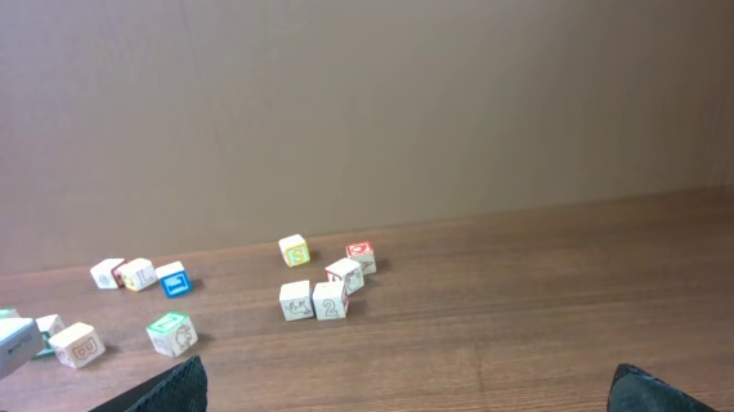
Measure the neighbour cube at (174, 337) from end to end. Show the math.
True span ≈ 4.2 cm
Edge pixels: (163, 315), (182, 352)
Span in the image = √((182 − 163)² + (352 − 315)²) = 42 px
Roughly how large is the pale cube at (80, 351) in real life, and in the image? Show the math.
True span ≈ 4.1 cm
Edge pixels: (67, 328), (88, 364)
Span in the image = √((88 − 67)² + (364 − 328)²) = 42 px
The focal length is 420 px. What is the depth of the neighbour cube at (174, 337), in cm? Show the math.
Depth = focal length × true span / span in the image = 420 × 4.2 / 42 = 42.0 cm
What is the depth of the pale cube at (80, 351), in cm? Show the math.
Depth = focal length × true span / span in the image = 420 × 4.1 / 42 = 41.0 cm
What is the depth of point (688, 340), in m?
0.360
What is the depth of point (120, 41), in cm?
51.8
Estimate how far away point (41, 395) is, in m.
0.382
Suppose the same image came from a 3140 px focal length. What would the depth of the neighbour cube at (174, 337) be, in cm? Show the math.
Depth = focal length × true span / span in the image = 3140 × 4.2 / 42 = 314.0 cm
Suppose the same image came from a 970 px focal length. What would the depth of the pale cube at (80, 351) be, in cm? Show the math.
Depth = focal length × true span / span in the image = 970 × 4.1 / 42 = 94.7 cm
